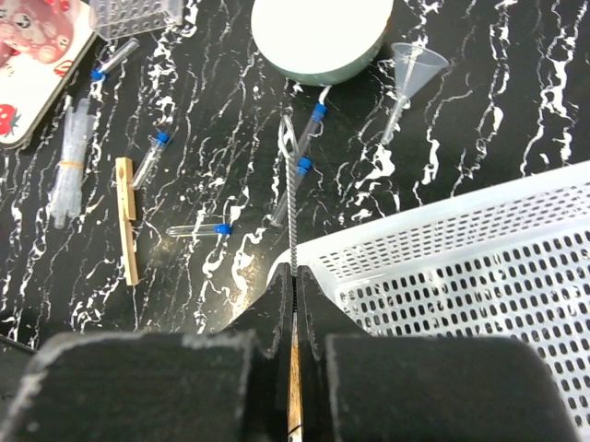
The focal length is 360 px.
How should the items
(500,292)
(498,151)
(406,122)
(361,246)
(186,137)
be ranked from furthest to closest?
(186,137) > (406,122) > (498,151) > (500,292) > (361,246)

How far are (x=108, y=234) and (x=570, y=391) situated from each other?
0.562 metres

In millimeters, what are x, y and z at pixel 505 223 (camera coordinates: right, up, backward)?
(189, 1, -327)

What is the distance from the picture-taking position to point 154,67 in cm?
52.3

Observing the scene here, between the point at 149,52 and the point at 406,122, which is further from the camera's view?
the point at 149,52

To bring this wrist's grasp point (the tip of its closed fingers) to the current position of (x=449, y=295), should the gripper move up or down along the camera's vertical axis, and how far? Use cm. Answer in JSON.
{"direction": "down", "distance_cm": 5.3}

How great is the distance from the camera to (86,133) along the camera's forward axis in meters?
0.523

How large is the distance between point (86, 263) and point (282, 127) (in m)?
0.333

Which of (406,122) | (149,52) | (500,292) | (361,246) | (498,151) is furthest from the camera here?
(149,52)

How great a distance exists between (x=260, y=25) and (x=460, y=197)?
0.288 metres

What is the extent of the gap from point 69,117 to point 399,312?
1.690 feet

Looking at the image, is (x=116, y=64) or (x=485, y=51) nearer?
(x=485, y=51)

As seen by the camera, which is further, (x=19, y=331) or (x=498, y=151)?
(x=19, y=331)

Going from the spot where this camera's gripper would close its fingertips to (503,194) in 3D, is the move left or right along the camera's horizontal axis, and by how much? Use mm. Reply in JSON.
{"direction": "right", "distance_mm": 162}

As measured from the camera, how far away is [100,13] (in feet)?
1.749

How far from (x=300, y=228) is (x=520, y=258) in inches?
9.13

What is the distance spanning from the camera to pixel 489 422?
0.097ft

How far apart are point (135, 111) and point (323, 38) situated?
0.967 ft

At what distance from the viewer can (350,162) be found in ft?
1.394

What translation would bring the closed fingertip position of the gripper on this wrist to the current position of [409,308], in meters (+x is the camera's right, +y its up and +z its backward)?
(0.119, -0.069, -0.231)

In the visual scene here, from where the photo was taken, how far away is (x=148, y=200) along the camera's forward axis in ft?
1.610

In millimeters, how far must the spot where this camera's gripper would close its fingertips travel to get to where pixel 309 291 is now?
39

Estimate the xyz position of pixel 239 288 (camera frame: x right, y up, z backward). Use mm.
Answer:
(-72, -77, -437)

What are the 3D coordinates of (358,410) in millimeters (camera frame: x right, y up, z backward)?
(5, -16, -30)

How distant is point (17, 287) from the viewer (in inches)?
20.78

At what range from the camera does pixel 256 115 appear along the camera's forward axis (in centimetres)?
46.7

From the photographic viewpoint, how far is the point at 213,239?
1.496 feet
